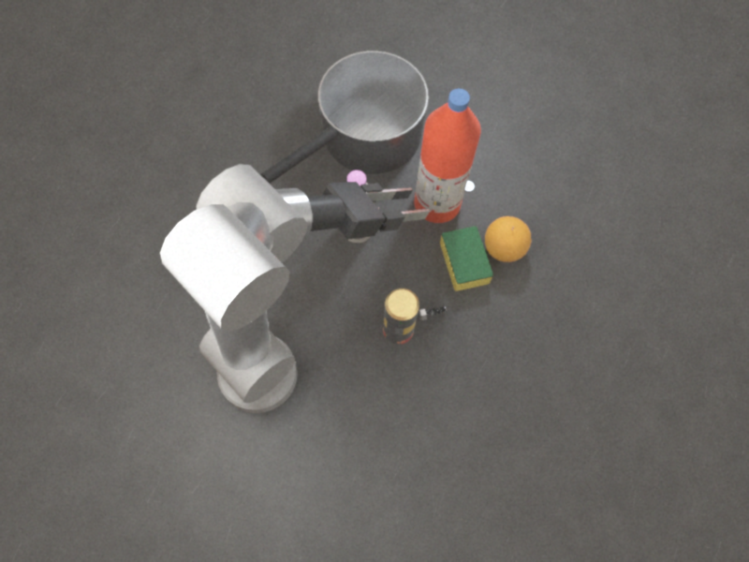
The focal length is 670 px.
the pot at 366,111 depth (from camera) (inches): 52.3
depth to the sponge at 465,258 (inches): 46.1
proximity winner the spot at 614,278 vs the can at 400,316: can at 400,316
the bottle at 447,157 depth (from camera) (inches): 41.0
